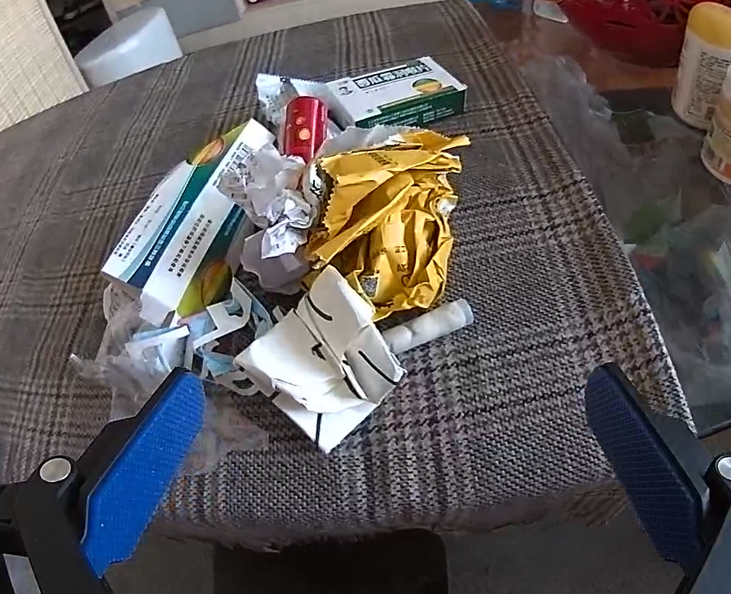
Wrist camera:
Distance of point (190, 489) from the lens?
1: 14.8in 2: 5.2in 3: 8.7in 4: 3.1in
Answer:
3
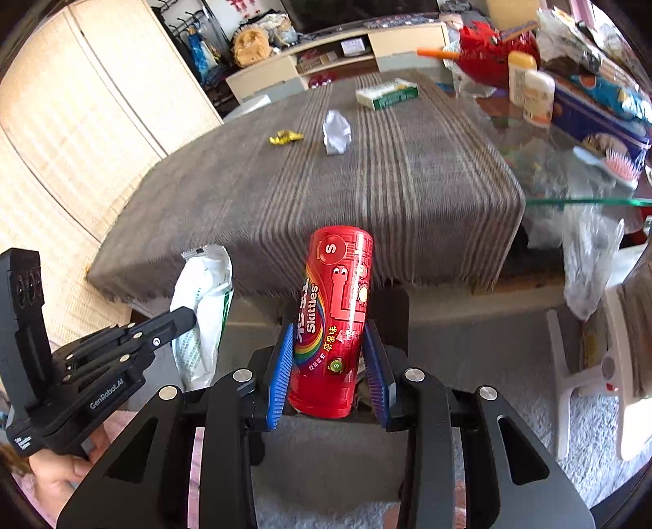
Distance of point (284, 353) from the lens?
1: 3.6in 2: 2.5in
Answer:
1
